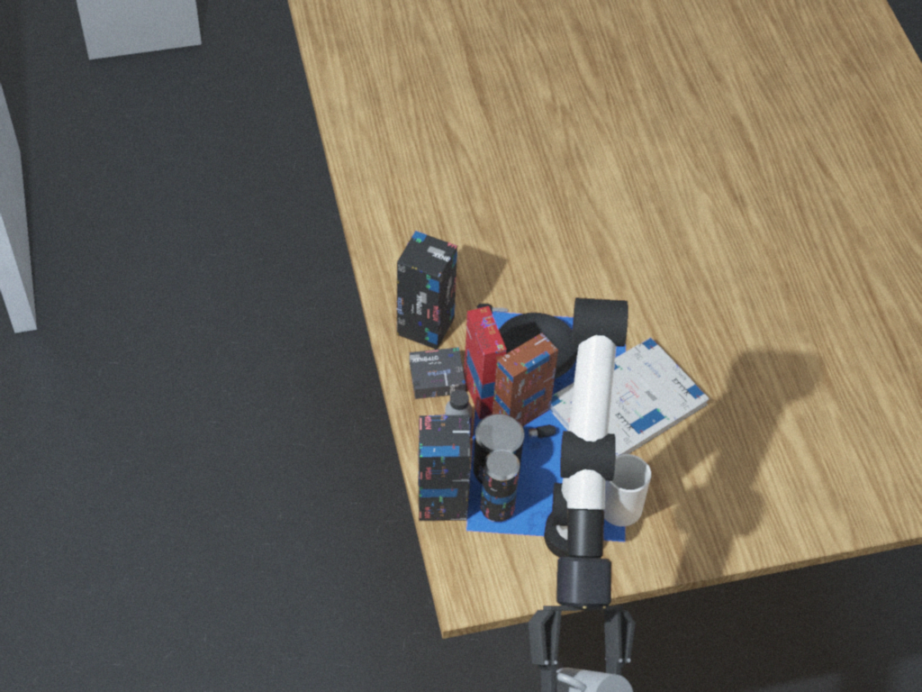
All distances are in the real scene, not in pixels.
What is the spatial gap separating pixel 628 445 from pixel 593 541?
45.4 centimetres

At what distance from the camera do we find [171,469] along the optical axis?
3.268 m

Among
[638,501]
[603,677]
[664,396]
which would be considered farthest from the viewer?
[664,396]

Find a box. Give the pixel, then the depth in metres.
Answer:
(443, 467), 2.318 metres

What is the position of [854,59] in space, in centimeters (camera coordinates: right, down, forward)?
(76.2, -55.4, 307.0)

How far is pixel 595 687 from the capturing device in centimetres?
203.7

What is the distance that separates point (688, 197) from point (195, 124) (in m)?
1.463

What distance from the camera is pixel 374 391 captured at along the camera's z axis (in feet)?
11.145

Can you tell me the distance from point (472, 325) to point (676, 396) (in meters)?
0.373

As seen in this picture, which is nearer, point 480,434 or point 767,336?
point 480,434

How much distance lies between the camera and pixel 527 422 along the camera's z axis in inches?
100.27

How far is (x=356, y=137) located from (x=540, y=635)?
3.916 ft

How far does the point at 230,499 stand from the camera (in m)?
3.231

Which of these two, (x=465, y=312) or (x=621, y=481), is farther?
(x=465, y=312)

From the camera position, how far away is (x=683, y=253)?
2.773 meters

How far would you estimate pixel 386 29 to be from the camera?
3079mm

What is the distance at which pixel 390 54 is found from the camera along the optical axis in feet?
9.970

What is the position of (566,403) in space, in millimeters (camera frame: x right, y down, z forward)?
(170, 92, 2558)
